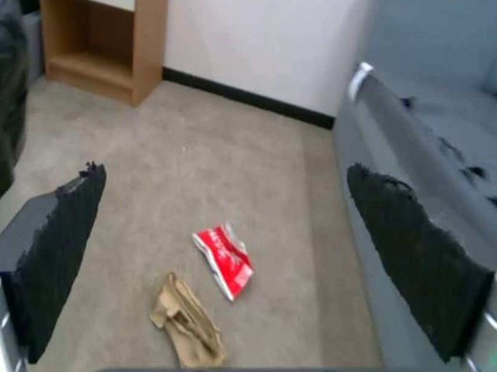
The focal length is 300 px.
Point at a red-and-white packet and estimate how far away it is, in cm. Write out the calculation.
Pixel: (224, 250)
Opposite edges: (210, 228), (244, 287)
Apparent span = sqrt((244 - 210)^2 + (287 - 228)^2) = 68 px
Real span ≈ 14.7 cm
Depth = focal length * real span / apparent span = 300 * 14.7 / 68 = 64.9 cm
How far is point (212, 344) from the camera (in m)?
0.510
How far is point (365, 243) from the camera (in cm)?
72.8
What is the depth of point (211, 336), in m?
0.518
